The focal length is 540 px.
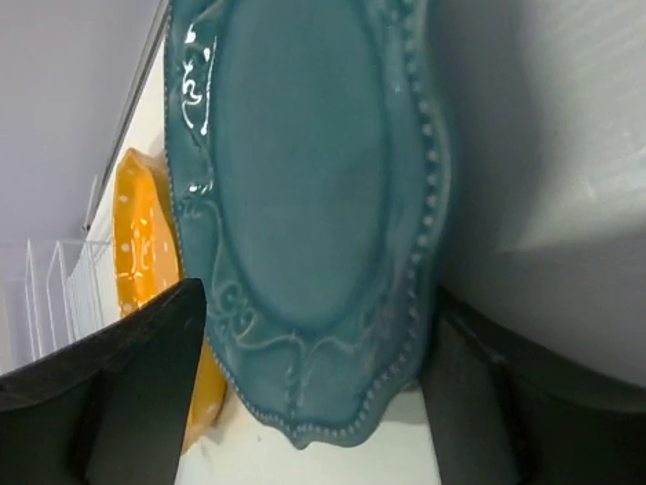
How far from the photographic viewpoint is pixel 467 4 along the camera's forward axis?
0.127 meters

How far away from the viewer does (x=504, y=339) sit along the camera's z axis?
0.326ft

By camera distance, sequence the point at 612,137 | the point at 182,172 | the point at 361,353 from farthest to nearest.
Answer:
the point at 182,172, the point at 361,353, the point at 612,137

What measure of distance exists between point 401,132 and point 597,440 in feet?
0.277

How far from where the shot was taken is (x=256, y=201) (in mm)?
218

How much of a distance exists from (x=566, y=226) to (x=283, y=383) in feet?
0.393

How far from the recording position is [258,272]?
0.224 m

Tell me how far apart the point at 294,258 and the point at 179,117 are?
4.23 inches

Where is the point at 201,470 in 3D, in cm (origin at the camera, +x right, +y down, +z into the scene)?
(-8.1, 15.2, 36.6)

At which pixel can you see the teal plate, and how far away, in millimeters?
(299, 161), 186 millimeters

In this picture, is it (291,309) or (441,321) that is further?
(291,309)

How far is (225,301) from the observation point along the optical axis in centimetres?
24.2

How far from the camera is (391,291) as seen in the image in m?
0.138

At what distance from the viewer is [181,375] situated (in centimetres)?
12.4

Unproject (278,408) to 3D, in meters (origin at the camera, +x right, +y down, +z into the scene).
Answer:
(-0.016, 0.059, 0.197)

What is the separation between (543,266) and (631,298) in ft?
0.064

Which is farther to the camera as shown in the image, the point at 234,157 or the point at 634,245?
the point at 234,157

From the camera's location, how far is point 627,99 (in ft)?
0.326
